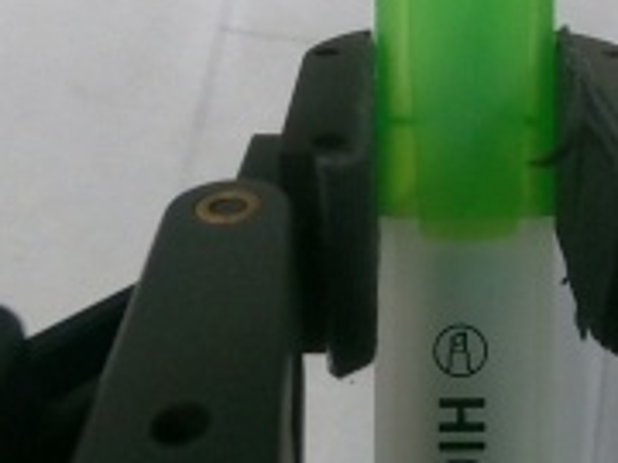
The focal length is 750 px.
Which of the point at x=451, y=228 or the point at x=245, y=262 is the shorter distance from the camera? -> The closer one is the point at x=245, y=262.
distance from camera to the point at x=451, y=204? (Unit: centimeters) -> 10.3 centimeters, roughly.
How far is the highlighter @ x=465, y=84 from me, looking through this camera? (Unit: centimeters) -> Roughly 10.0 centimeters from the viewpoint.
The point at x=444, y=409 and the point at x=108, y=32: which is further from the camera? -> That would be the point at x=108, y=32.
